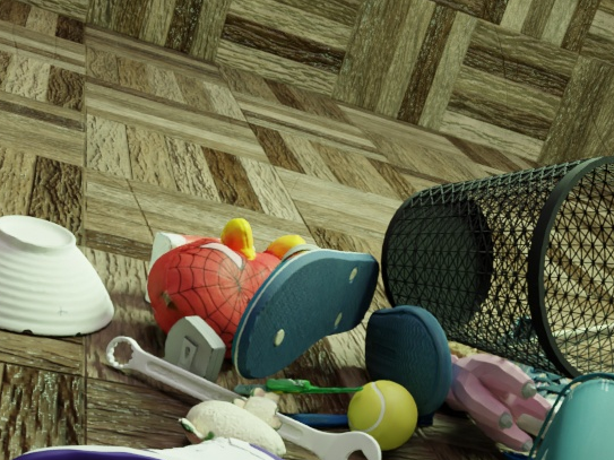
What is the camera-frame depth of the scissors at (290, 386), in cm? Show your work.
Edges: (234, 388), (361, 387)
True span parallel to the image plane ≈ 11.7 cm
Span in pixels = √((361 - 234)² + (388 - 387)²) = 127 px
Focal length ≈ 1040 px
Depth = focal length · true span / span in pixels = 1040 · 11.7 / 127 = 95.8 cm
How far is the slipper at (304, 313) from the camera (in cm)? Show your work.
Edges: (231, 348), (377, 261)
True span parallel to the image plane ≈ 16.3 cm
Span in pixels = √((377 - 231)² + (348 - 261)²) = 170 px
Depth = focal length · true span / span in pixels = 1040 · 16.3 / 170 = 99.7 cm
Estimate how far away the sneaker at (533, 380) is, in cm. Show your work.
Edges: (527, 316), (525, 451)
True span parallel to the image plane ≈ 15.6 cm
Span in pixels = √((527 - 525)² + (451 - 316)²) = 135 px
Depth = focal length · true span / span in pixels = 1040 · 15.6 / 135 = 120.2 cm
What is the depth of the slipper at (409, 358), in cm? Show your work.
Edges: (419, 307), (419, 425)
True span parallel to the image plane ≈ 12.1 cm
Span in pixels = 425 - 307 = 118 px
Depth = focal length · true span / span in pixels = 1040 · 12.1 / 118 = 106.6 cm
